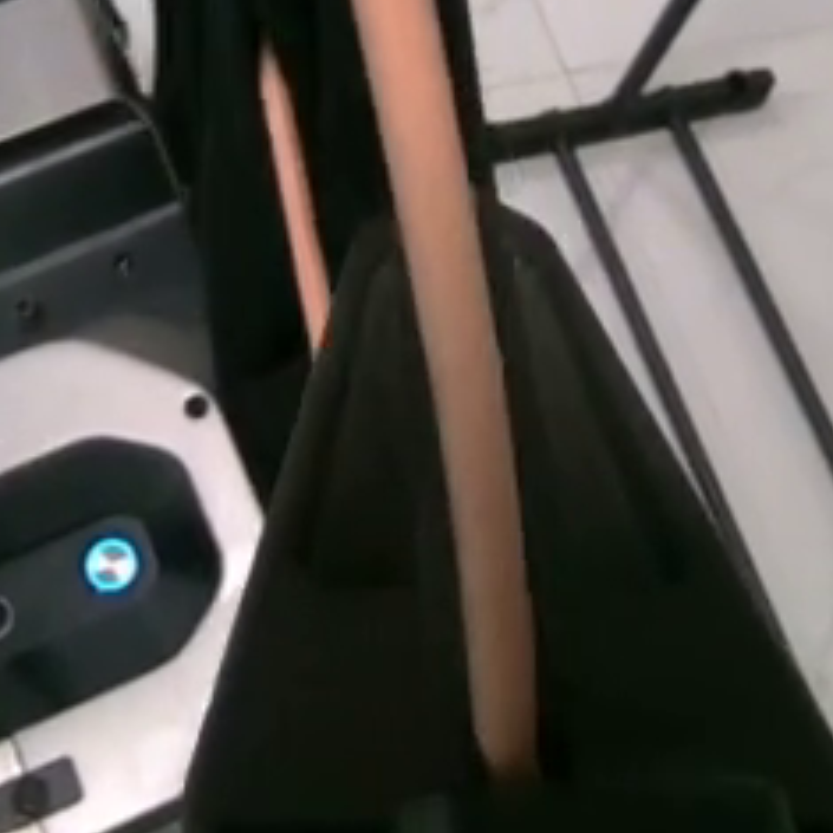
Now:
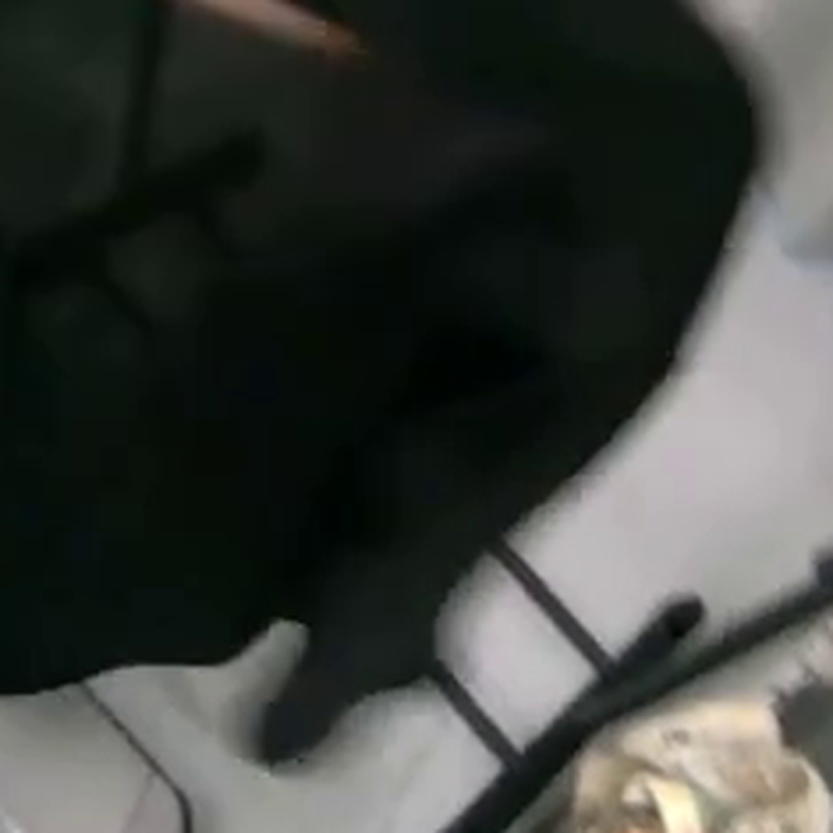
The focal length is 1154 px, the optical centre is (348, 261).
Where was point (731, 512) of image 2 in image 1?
out of view
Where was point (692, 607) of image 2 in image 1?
out of view
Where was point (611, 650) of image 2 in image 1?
out of view
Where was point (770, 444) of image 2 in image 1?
out of view
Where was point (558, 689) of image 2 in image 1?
out of view
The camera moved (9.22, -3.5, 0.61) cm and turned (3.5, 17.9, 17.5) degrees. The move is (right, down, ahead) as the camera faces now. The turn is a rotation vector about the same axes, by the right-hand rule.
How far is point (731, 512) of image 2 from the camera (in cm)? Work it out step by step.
Match in image 1: out of view, so can't triangulate
Estimated depth ≈ 129.8 cm
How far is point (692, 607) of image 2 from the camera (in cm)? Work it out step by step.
Match in image 1: out of view, so can't triangulate
Estimated depth ≈ 118.6 cm
